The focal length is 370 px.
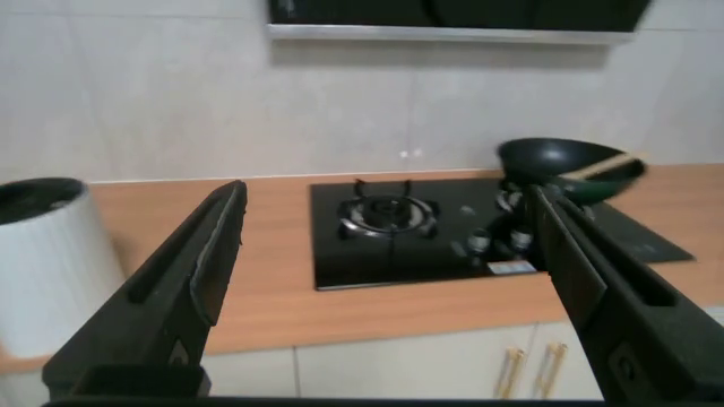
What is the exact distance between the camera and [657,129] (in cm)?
115.5

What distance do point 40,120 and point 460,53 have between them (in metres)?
1.056

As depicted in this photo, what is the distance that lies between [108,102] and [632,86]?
4.640 feet

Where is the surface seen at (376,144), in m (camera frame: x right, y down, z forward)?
(0.045, -0.171, 1.043)

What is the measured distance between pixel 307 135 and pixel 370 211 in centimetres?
32.2

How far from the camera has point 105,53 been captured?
0.842m

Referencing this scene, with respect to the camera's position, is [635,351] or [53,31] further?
[53,31]

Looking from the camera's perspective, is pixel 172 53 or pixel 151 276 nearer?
pixel 151 276

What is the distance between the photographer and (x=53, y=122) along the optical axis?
901 millimetres

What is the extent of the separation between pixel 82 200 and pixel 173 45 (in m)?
0.513

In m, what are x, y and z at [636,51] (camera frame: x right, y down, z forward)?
(0.760, -0.424, 1.010)

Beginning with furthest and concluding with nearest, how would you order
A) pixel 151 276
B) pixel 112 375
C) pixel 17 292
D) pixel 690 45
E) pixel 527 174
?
1. pixel 690 45
2. pixel 527 174
3. pixel 17 292
4. pixel 151 276
5. pixel 112 375

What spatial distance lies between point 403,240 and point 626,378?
67.9cm

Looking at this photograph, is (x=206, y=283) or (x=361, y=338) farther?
(x=361, y=338)

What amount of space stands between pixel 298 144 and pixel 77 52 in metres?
0.535

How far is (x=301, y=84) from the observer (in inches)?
36.75

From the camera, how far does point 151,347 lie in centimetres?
6.9

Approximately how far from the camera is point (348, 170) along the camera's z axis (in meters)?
1.070

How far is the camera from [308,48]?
35.15 inches

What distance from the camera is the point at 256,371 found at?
21.43 inches

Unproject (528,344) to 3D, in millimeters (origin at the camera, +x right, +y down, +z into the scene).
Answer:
(289, 238, 632)

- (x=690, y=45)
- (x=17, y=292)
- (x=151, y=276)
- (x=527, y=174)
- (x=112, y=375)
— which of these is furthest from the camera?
(x=690, y=45)

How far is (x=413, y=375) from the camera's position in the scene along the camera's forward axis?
0.626 m
